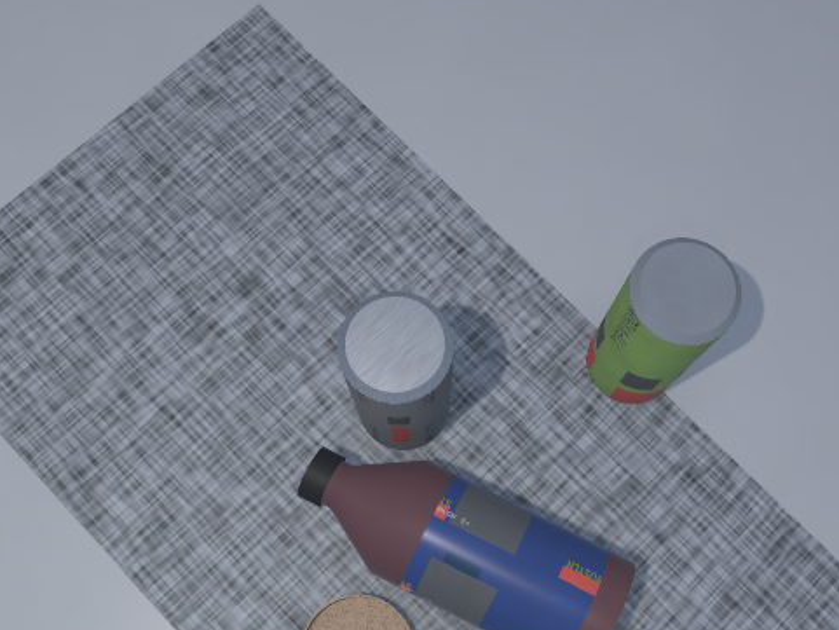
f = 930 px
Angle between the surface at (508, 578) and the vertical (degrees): 80
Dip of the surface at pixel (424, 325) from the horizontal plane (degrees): 0
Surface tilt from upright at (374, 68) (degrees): 90
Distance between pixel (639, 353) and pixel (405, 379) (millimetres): 122
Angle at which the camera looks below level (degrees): 72
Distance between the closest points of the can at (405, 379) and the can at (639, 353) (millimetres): 85
